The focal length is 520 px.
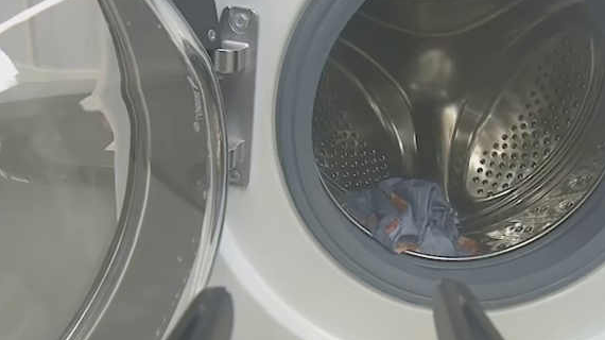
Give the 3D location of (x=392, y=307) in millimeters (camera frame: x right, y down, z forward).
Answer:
(81, 124, 455)

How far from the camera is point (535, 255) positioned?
17.15 inches

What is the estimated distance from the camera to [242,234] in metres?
0.432

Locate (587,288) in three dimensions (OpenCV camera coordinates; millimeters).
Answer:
(248, 103, 424)

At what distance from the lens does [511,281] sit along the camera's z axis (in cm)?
43.1

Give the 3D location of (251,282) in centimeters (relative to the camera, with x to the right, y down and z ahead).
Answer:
(-4.4, 9.6, 44.0)

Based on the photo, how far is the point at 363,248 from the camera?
434mm

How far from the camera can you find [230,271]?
429mm

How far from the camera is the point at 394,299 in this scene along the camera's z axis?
1.489 ft

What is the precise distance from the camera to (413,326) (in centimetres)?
45.9

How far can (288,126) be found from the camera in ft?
1.279

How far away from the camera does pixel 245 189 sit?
1.362 ft
